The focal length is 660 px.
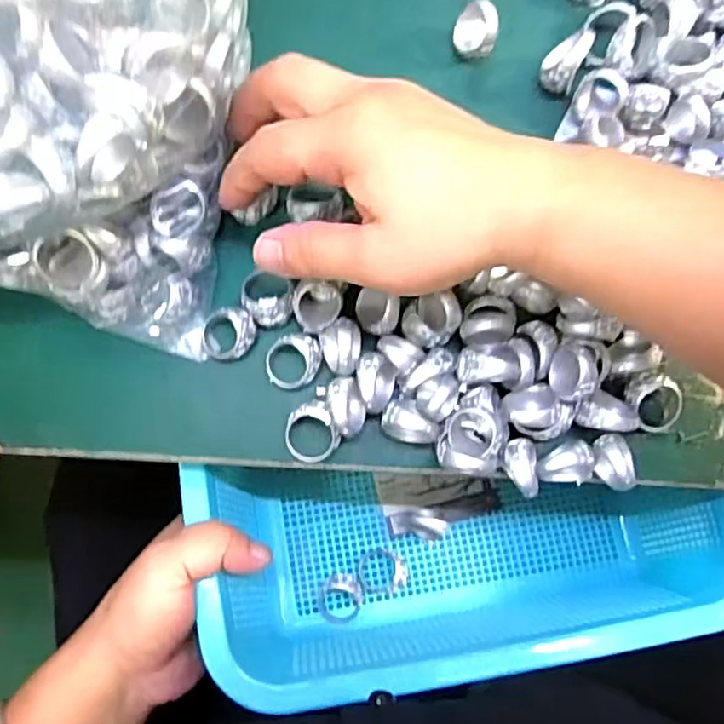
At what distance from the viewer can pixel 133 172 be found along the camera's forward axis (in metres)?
0.24

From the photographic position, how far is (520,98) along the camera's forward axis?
1.075 feet

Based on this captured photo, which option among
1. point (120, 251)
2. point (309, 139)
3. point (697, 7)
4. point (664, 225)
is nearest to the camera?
point (664, 225)

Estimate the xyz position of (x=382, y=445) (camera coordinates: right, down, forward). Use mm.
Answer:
(9, 39, 295)

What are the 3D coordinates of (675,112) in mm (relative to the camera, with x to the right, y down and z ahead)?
(143, -112, 317)

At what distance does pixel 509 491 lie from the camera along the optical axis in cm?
38.0

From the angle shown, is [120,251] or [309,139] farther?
[120,251]

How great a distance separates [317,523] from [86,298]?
174 millimetres

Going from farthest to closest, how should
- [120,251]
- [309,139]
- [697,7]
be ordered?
[697,7]
[120,251]
[309,139]

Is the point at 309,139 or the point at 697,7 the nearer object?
the point at 309,139

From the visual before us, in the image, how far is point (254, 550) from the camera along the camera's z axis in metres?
0.29

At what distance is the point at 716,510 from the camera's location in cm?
32.3

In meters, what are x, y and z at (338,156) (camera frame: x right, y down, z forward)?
(-0.008, -0.068, 0.232)

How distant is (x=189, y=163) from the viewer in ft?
0.92

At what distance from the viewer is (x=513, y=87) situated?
12.90 inches

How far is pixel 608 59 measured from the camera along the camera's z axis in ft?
1.04

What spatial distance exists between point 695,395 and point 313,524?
206 mm

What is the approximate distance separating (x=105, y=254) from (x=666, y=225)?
0.21m

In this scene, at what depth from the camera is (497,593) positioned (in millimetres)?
355

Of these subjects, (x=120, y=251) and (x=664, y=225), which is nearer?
(x=664, y=225)

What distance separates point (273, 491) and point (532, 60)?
0.26 meters

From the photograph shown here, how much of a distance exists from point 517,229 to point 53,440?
21.4cm

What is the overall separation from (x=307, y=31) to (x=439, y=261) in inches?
6.43
